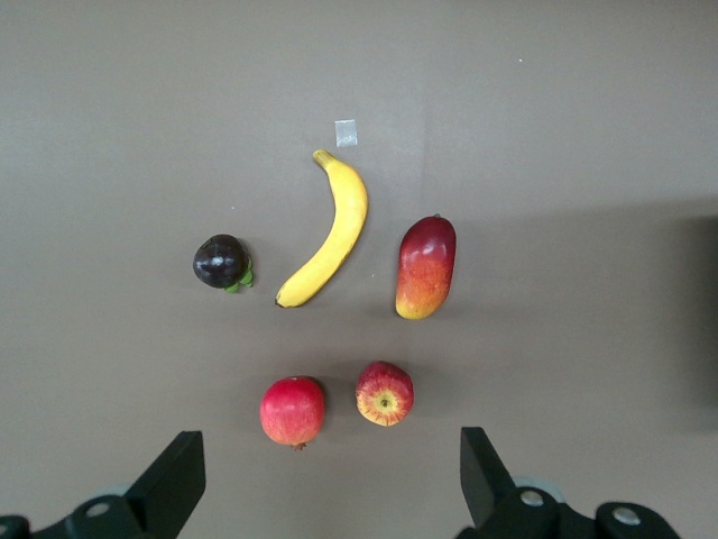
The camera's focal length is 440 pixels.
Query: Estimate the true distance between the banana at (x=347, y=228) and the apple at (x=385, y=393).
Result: About 19.2 cm, straight-line.
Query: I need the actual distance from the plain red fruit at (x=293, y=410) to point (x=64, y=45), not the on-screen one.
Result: approx 50.4 cm
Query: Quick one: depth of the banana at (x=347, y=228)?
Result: It's 49.3 cm away.
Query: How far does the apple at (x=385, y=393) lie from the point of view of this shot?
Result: The camera is 49.3 cm from the apple at (x=385, y=393).
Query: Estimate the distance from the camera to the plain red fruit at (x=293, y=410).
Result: Approximately 49.8 cm.
